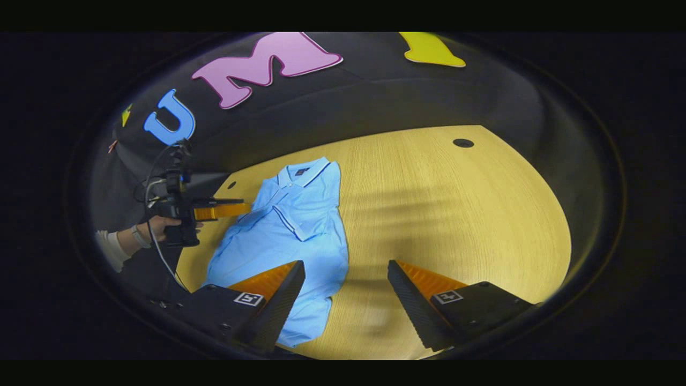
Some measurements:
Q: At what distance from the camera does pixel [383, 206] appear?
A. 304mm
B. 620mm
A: A.
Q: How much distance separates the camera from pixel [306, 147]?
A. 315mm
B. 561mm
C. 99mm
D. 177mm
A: B.
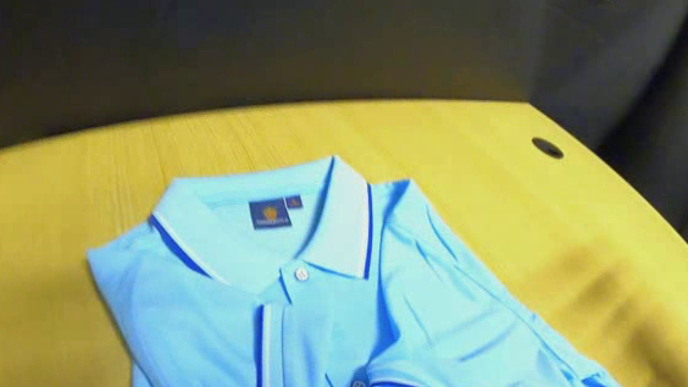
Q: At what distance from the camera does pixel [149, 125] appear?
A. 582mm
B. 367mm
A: B.
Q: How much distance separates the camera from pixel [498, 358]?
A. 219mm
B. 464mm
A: A.
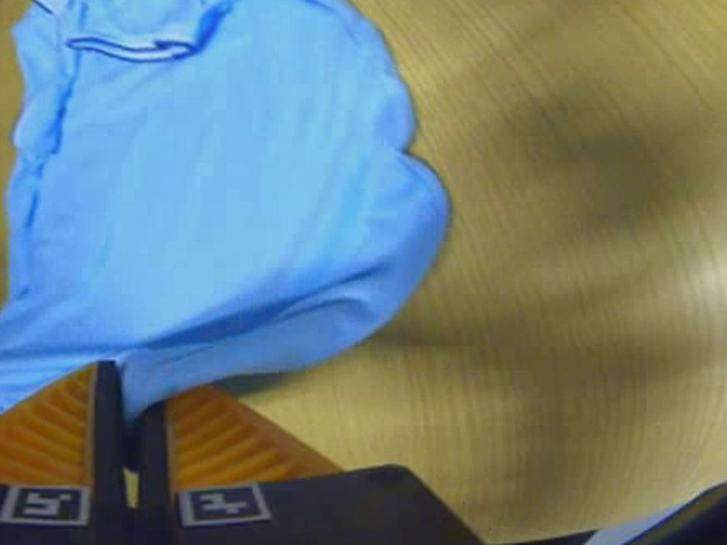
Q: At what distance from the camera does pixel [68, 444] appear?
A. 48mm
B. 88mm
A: B.
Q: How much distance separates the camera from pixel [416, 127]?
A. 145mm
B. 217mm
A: B.
